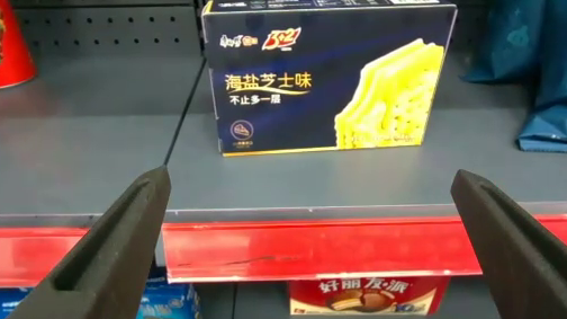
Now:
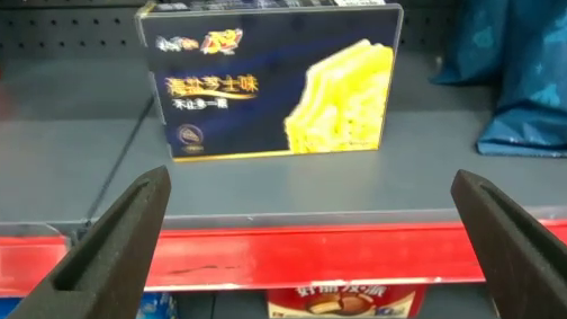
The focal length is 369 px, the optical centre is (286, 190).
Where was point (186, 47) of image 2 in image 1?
[245, 44]
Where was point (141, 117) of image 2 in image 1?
[182, 114]
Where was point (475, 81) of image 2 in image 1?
[507, 79]
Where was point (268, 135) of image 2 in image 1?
[316, 131]
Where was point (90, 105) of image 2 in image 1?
[131, 101]
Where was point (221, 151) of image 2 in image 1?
[269, 146]
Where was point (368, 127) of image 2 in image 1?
[413, 123]
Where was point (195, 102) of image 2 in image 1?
[249, 97]
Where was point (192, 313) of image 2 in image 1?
[214, 310]
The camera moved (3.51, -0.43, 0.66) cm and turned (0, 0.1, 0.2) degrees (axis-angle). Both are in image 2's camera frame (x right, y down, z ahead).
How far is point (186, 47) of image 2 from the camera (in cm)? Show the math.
Match in image 1: (245, 44)
Lens distortion: small
With the camera's turn undone = (245, 44) rotated by (0, -0.1, -0.2) degrees = (244, 44)
Shift in x = 244 - 186 = 58 px
Pixels from centre = 244 - 286 = -42 px
Depth = (focal length · move right - pixels from centre · move ahead) / shift = (369 · 3.51 - (-42) · 0.66) / 58 = (1295.19 - (-27.72)) / 58 = 1322.91 / 58 = 22.8 cm
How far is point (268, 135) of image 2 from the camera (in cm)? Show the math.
Match in image 1: (316, 131)
Lens distortion: small
With the camera's turn undone = (316, 131) rotated by (0, -0.1, -0.2) degrees = (315, 131)
Shift in x = 315 - 268 = 47 px
Pixels from centre = 315 - 286 = 29 px
Depth = (focal length · move right - pixels from centre · move ahead) / shift = (369 · 3.51 - 29 · 0.66) / 47 = (1295.19 - 19.14) / 47 = 1276.05 / 47 = 27.1 cm
